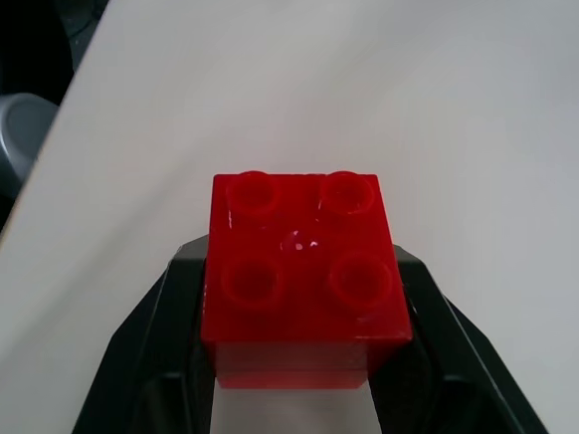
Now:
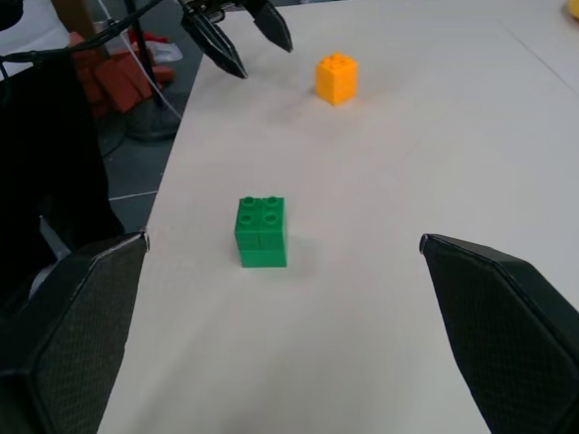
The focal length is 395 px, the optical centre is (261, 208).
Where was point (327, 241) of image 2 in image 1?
[366, 21]
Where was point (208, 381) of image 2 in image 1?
[195, 175]
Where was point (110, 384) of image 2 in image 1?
on the gripper
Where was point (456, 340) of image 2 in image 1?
on the gripper
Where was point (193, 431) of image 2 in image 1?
[172, 237]
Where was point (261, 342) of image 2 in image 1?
[275, 130]
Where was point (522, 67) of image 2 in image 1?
out of view
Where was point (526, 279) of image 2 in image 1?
on the gripper
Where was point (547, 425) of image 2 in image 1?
on the gripper
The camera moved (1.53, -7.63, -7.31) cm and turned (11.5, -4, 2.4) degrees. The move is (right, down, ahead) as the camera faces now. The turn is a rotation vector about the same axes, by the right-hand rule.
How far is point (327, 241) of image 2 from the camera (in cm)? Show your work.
In image 1: (366, 21)
Lens distortion: small
With the camera's turn undone = (366, 21) rotated by (-11.5, 4, -2.4) degrees = (382, 104)
Shift in y = 104 - 241 = -137 px
Pixels from centre = 104 - 208 = -104 px
Depth = (focal length * move down - pixels from centre * move ahead) / shift = (395 * (-7.63) - (-104) * (-7.31)) / (-137) = (-3013.85 - 760.24) / (-137) = -3774.09 / (-137) = 27.5 cm
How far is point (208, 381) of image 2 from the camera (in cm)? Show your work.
In image 1: (195, 175)
Lens distortion: small
With the camera's turn undone = (195, 175) rotated by (-11.5, 4, -2.4) degrees = (223, 257)
Shift in y = 257 - 381 = -124 px
Pixels from centre = 257 - 208 = 49 px
Depth = (focal length * move down - pixels from centre * move ahead) / shift = (395 * (-7.63) - 49 * (-7.31)) / (-124) = (-3013.85 - (-358.19)) / (-124) = -2655.66 / (-124) = 21.4 cm
